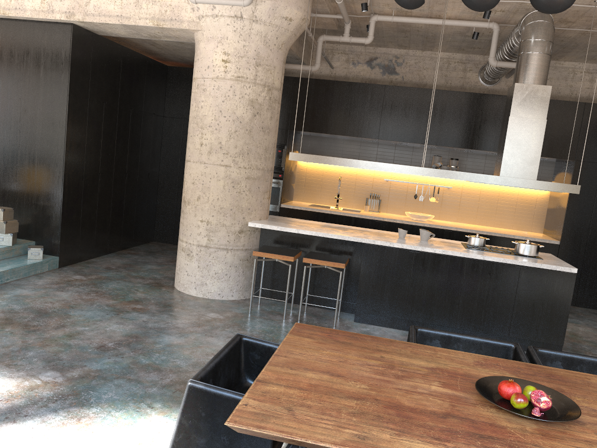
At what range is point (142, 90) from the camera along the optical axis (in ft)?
26.7

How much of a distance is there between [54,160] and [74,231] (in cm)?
97

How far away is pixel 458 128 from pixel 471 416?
653 centimetres

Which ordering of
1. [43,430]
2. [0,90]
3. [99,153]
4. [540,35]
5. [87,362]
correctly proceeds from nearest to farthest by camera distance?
[43,430]
[87,362]
[540,35]
[0,90]
[99,153]

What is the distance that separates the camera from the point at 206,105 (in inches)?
233

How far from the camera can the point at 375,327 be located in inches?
227

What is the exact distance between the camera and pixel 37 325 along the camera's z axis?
4.66 metres

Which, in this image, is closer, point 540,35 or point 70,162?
point 540,35

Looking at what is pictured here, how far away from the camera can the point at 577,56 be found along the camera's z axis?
26.8ft

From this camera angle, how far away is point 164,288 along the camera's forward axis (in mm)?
6314

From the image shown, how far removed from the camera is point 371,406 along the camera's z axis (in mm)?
2160

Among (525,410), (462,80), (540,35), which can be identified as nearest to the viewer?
(525,410)

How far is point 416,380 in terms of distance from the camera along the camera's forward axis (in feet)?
8.16

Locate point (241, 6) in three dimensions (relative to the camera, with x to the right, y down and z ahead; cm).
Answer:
(-60, -230, 556)

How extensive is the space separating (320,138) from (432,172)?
402cm

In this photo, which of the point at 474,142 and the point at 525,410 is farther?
the point at 474,142

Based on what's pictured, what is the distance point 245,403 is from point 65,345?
112 inches

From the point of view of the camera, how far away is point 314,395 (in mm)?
2201

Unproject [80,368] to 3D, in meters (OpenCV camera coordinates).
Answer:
(-1.63, 1.08, 3.91)

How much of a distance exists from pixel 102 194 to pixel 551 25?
19.7ft

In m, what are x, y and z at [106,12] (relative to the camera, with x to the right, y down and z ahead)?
(-2.21, -2.44, 6.06)

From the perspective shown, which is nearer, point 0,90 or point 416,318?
point 416,318

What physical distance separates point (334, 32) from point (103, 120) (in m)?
3.85
